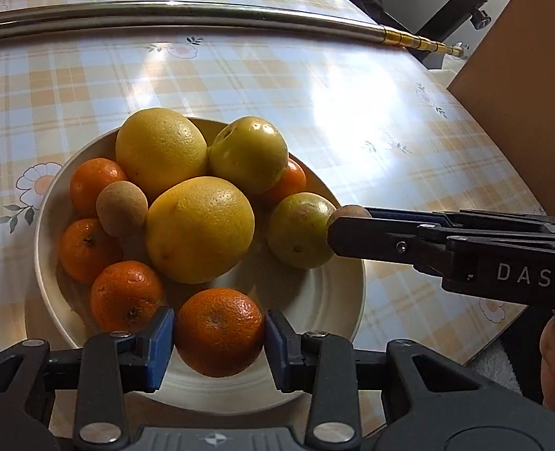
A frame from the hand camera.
The spot at pixel (273, 150) is at a depth of 222 millimetres.
By my estimate, the spot at pixel (261, 97) is 334 millimetres from the camera.
The spot at pixel (164, 17) and the spot at pixel (175, 32) sit about 20 millimetres from each other.
The image puts the spot at pixel (443, 195) at a depth of 357 millimetres.
